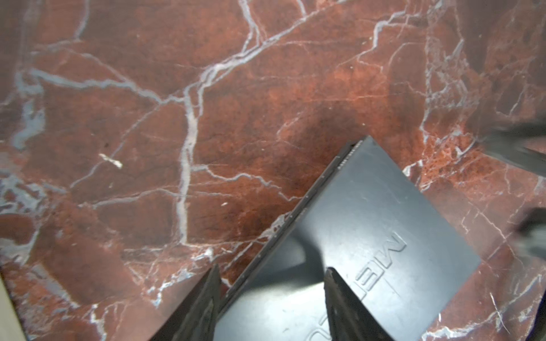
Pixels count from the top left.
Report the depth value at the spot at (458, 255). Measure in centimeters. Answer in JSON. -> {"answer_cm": 10.7}
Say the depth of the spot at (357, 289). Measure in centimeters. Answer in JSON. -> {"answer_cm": 10.2}
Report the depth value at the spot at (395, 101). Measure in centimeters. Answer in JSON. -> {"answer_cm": 12.2}
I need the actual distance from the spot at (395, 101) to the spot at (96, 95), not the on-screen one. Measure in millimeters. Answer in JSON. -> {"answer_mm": 172}
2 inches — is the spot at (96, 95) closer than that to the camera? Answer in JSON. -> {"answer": false}
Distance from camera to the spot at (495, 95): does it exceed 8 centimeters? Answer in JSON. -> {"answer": true}
